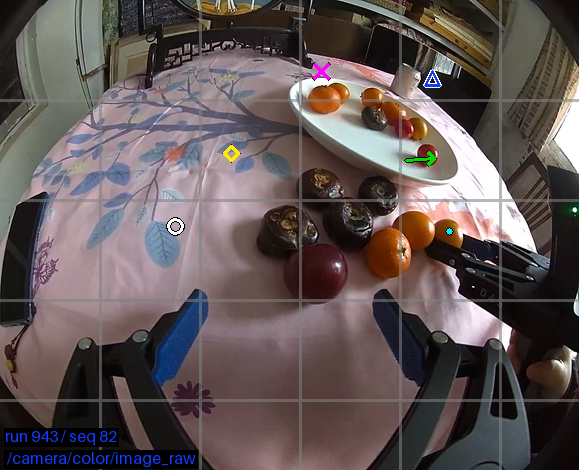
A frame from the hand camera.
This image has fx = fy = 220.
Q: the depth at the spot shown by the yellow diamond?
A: ~21.2 cm
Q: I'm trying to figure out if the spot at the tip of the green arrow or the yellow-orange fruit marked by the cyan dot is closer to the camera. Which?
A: The yellow-orange fruit marked by the cyan dot
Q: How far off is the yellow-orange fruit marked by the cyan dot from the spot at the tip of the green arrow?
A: ~12.6 cm
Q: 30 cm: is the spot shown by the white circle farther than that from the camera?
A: No
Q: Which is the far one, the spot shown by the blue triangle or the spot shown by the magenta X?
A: The spot shown by the blue triangle
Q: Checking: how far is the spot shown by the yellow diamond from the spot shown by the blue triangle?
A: ~262.4 cm
